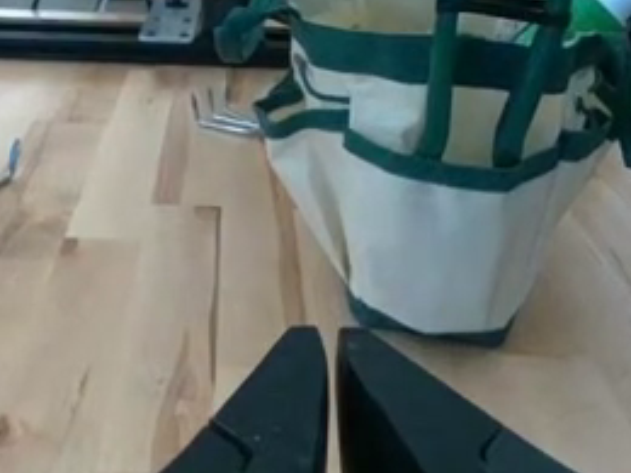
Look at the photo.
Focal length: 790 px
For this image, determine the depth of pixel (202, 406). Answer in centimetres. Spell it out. Thirty-four centimetres.
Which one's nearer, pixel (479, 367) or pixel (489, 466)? Pixel (489, 466).
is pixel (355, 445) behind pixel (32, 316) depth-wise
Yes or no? No.
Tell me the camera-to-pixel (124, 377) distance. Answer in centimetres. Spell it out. Thirty-five centimetres.
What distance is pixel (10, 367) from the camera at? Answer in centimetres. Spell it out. Thirty-five centimetres.
